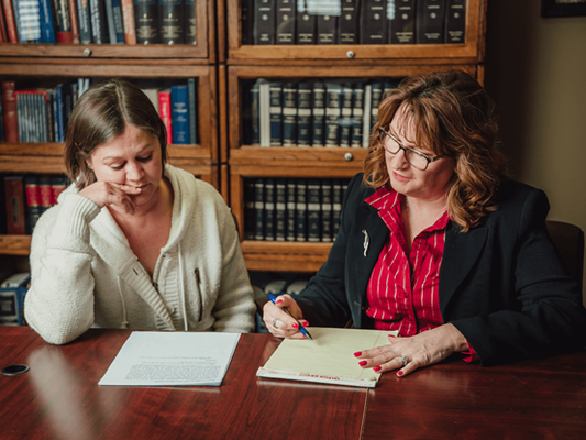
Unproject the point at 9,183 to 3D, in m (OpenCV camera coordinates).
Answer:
(-1.31, -0.17, 2.62)

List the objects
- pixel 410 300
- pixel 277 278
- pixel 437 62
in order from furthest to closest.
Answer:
pixel 277 278
pixel 437 62
pixel 410 300

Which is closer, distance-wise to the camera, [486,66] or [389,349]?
[389,349]

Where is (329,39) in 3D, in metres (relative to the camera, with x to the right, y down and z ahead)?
(0.15, -0.75, 2.38)

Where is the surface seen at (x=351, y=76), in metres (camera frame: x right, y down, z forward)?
(0.24, -0.60, 2.40)

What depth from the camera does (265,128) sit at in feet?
8.18

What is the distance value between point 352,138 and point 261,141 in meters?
0.40

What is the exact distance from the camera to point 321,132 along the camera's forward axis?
249cm

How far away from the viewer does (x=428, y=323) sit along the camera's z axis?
4.98 ft

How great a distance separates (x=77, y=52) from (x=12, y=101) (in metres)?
0.40

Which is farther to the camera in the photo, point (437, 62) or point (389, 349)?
point (437, 62)

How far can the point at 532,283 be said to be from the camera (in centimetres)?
136

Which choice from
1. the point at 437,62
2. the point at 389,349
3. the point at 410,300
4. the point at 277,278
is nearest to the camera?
the point at 389,349

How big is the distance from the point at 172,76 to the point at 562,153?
6.02 ft

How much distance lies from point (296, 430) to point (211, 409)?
0.16m

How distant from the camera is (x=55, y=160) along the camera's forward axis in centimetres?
253

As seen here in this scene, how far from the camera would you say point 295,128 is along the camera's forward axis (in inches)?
97.9

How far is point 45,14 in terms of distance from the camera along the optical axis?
8.03 ft

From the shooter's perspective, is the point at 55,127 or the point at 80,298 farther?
the point at 55,127

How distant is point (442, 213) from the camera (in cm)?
153

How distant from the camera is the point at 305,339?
4.31 feet

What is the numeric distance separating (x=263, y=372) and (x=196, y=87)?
1.60m

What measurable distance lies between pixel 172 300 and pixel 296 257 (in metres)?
0.97
